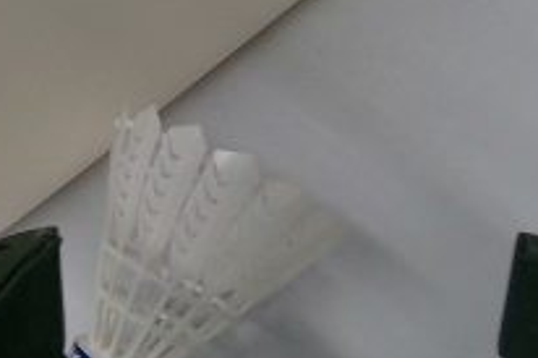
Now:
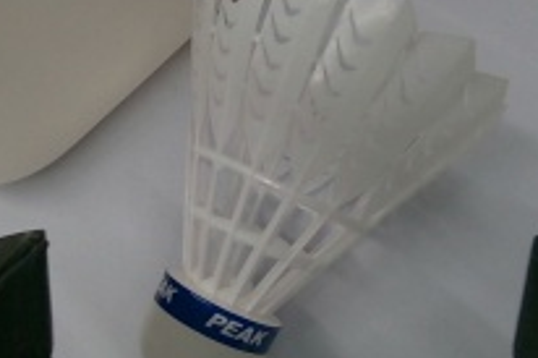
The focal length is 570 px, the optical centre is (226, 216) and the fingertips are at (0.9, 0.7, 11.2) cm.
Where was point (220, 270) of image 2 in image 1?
[116, 342]
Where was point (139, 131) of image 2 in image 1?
[76, 212]
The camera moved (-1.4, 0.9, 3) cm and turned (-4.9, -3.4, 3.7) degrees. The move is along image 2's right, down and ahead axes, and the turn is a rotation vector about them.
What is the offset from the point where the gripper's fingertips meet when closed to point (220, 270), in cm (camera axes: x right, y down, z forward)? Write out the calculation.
In image 1: (116, 342)
Lens distortion: small
With the camera's turn undone = (116, 342) rotated by (4.9, 3.4, -3.7) degrees = (159, 296)
Parallax in x = 159 - 220 = -61 px
Pixels from centre = 159 - 226 = -67 px
Depth = (focal length * move right - pixels from centre * move ahead) / parallax = (570 * (-1.4) - (-67) * 3) / (-61) = (-798 - (-201)) / (-61) = -597 / (-61) = 9.8 cm
Right of the camera = (x - centre x) * depth / focal length = (220 - 226) * 9.8 / 570 = -0.1 cm
Down from the camera = (y - centre y) * depth / focal length = (270 - 216) * 9.8 / 570 = 0.9 cm
From the fingertips = (right, down, depth) - fingertips = (-0.1, 0.9, 9.8) - (0.9, 0.7, 11.2) = (-1.0, 0.2, -1.4) cm
Is that point where the fingertips would close? yes
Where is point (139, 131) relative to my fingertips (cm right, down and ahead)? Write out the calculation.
In image 1: (76, 212)
Lens distortion: small
With the camera's turn undone = (76, 212) rotated by (4.9, 3.4, -3.7) degrees = (110, 172)
Parallax in y = 172 - 131 = 41 px
Pixels from centre = 172 - 216 = -44 px
Depth = (focal length * move down - pixels from centre * move ahead) / parallax = (570 * 0.9 - (-44) * 3) / 41 = (513 - (-132)) / 41 = 645 / 41 = 15.7 cm
Right of the camera = (x - centre x) * depth / focal length = (139 - 226) * 15.7 / 570 = -2.4 cm
Down from the camera = (y - centre y) * depth / focal length = (131 - 216) * 15.7 / 570 = -2.3 cm
From the fingertips = (right, down, depth) - fingertips = (-2.4, -2.3, 15.7) - (0.9, 0.7, 11.2) = (-3.3, -3.0, 4.5) cm
Is that point where the fingertips would close? no
